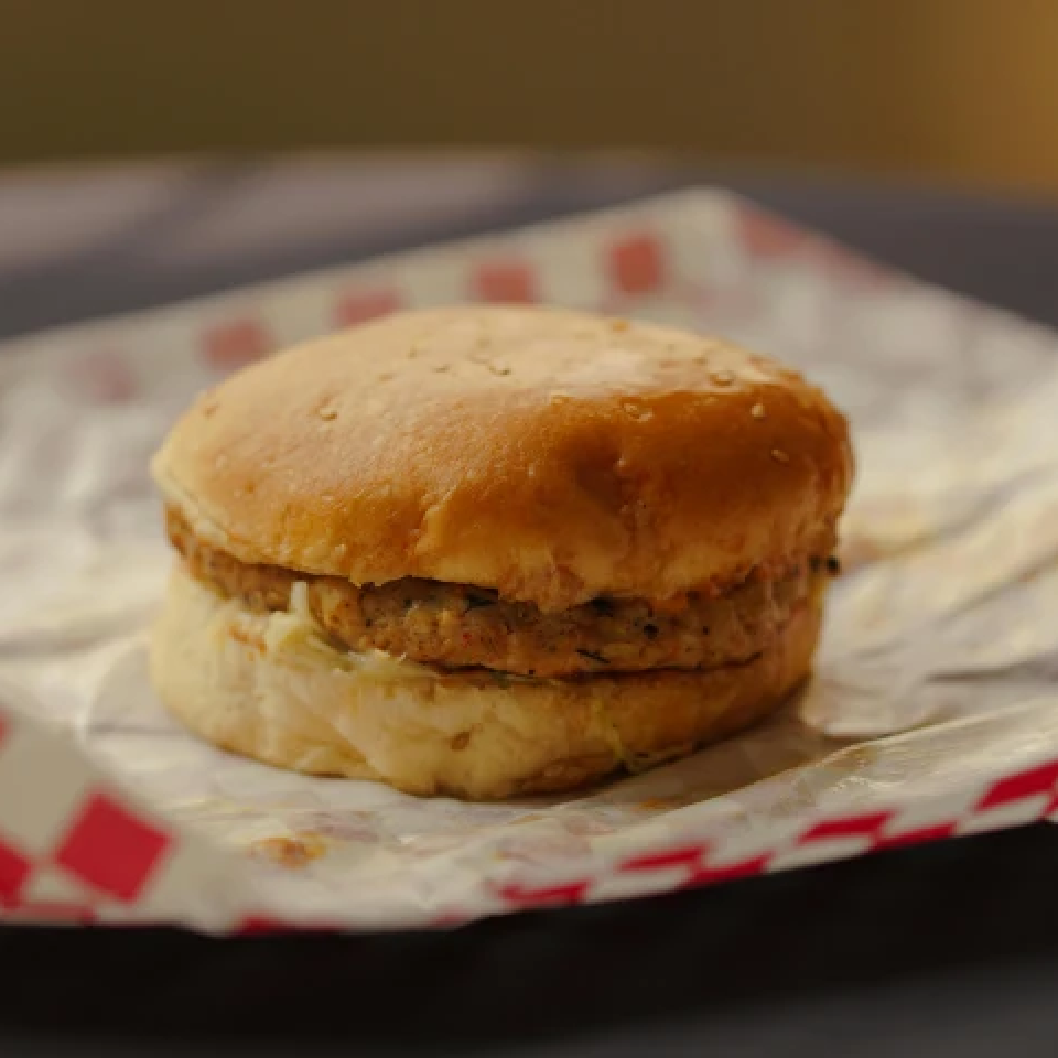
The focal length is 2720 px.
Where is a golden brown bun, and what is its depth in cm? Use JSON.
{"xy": [512, 459], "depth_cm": 39.9}
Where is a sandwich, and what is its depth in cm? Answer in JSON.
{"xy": [494, 552], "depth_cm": 39.5}
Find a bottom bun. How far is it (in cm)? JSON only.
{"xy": [437, 708], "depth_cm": 40.4}
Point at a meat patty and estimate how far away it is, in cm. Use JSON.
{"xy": [519, 622], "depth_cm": 40.2}
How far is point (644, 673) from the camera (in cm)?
41.1
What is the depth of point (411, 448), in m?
0.404
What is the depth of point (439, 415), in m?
0.409
